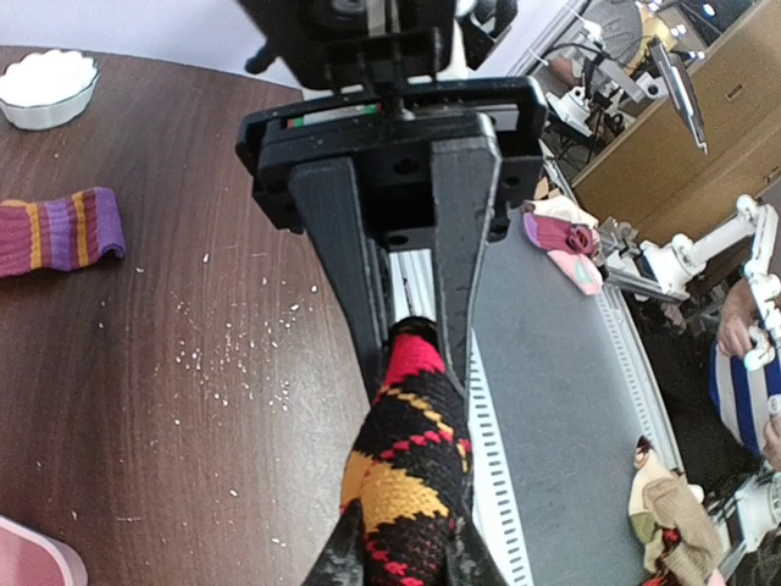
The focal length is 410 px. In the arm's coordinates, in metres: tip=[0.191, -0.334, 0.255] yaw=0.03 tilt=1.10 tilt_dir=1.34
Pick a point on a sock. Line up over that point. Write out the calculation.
Sock: at (64, 235)
Going straight down, the gripper lands at: (406, 518)
Offset right in the image ≈ -0.240 m
Offset up in the image ≈ 0.206 m
Image right, in the arm's axes = (cos(yaw), sin(yaw)) = (cos(0.03), sin(0.03)) = (1.000, 0.030)
Image up, in the arm's axes = (-sin(yaw), cos(yaw)) = (-0.030, 1.000)
Move = offset right · image right + offset up · image up = -0.240 · (1.000, 0.030) + 0.206 · (-0.030, 1.000) = (-0.246, 0.199) m
Goal = tip + move = (0.191, -0.334) + (-0.246, 0.199) = (-0.055, -0.135) m
Distance to move = √((-0.246)² + 0.199²) = 0.316 m
Lined up before moving (within 0.02 m)? 0.316 ≥ 0.02, so no
